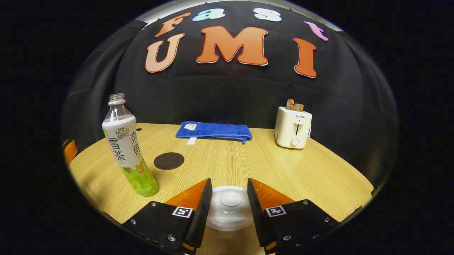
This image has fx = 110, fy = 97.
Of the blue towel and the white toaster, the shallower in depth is the white toaster.
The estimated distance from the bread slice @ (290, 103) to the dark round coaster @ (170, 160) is 0.535 m.
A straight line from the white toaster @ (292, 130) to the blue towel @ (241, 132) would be 0.219 m long.
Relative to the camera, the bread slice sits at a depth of 0.442 m.
